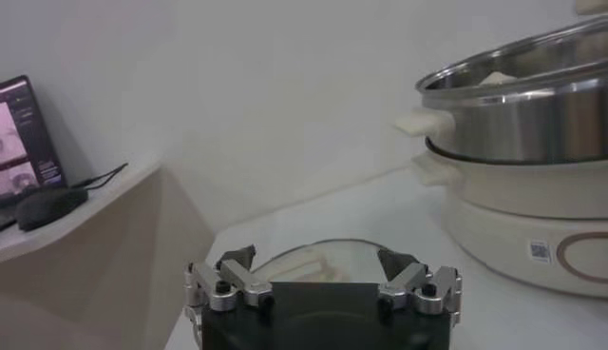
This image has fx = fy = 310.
Longest visible extent of the handle at (x=429, y=123) (centimeters)?
Answer:
Around 6.4 cm.
Give me the depth of the handle at (x=429, y=123). I need it in centimeters.
Answer:
Around 31.8 cm.
